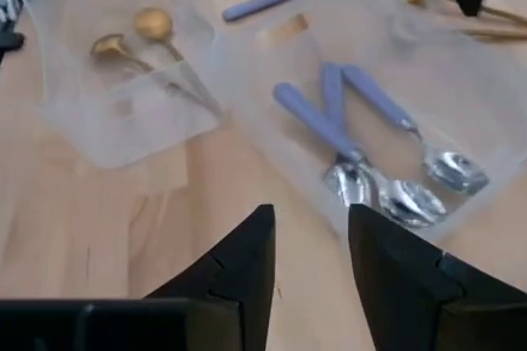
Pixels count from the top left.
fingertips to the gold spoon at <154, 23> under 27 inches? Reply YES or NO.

YES

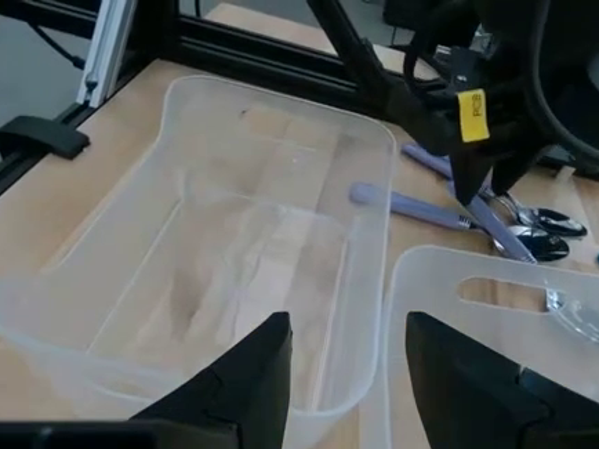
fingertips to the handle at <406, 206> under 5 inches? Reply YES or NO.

NO

